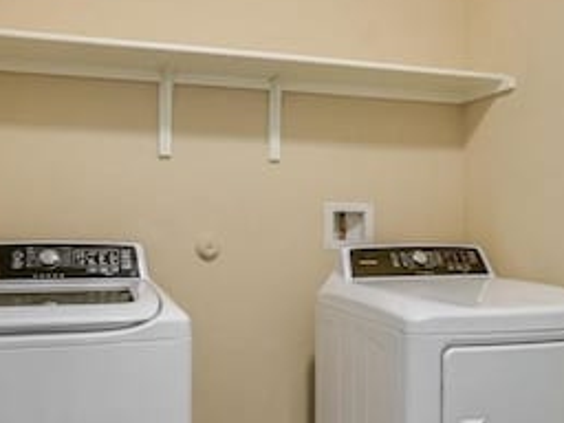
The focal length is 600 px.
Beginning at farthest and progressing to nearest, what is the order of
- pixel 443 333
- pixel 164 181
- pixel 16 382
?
pixel 164 181
pixel 443 333
pixel 16 382

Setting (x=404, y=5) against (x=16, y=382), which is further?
(x=404, y=5)

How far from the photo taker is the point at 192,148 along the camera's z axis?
222 centimetres

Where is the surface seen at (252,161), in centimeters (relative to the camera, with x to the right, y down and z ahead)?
(-12, -19, 228)

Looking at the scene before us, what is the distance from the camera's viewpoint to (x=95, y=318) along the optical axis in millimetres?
1271

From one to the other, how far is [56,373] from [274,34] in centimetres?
157

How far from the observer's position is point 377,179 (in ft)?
8.01

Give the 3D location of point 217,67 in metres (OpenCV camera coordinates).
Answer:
(-0.24, -0.52, 2.16)

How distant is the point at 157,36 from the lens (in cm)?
218

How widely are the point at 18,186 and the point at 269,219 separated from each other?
2.99 feet

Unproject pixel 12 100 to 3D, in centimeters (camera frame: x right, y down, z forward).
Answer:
(-94, -38, 204)

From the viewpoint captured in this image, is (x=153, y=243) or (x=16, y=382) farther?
(x=153, y=243)

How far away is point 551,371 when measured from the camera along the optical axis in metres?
1.56

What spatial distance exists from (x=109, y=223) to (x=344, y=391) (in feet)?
3.29

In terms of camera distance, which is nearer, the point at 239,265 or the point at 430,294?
the point at 430,294

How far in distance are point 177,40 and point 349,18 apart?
0.71 metres

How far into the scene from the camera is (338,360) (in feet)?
6.34

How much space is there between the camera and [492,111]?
238 centimetres

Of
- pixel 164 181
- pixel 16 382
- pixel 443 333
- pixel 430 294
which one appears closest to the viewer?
pixel 16 382

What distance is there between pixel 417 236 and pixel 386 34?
844mm

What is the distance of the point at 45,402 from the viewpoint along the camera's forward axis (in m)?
1.22

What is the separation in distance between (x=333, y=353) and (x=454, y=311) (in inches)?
22.2

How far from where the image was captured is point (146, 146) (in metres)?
2.17
